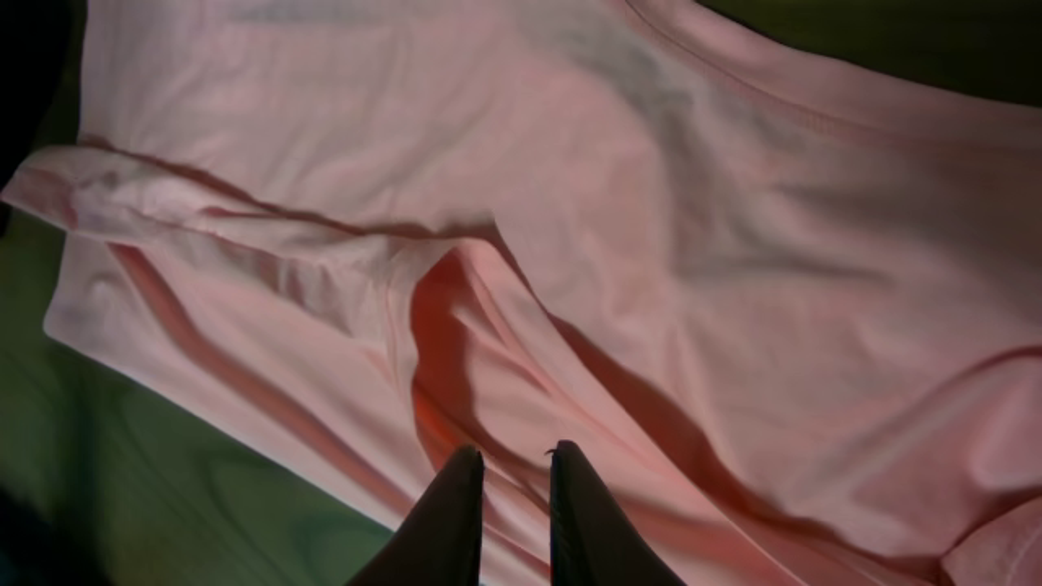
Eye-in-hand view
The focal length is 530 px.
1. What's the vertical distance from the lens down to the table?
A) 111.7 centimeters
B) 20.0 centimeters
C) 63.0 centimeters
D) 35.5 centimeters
B)
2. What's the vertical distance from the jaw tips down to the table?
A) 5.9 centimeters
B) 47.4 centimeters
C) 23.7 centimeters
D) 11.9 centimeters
D)
